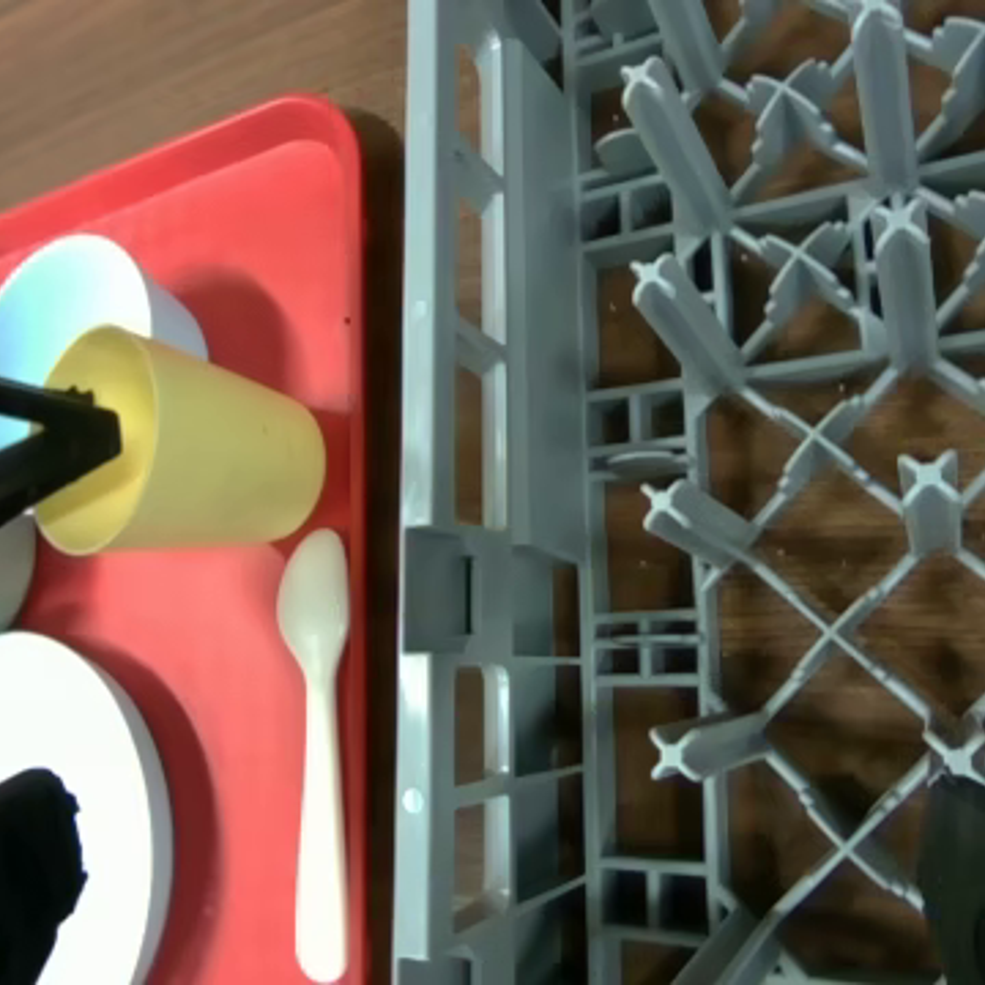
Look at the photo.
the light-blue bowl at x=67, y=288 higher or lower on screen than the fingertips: higher
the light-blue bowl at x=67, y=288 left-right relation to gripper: left
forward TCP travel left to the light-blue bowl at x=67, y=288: 32.8 cm
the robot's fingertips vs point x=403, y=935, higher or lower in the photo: higher
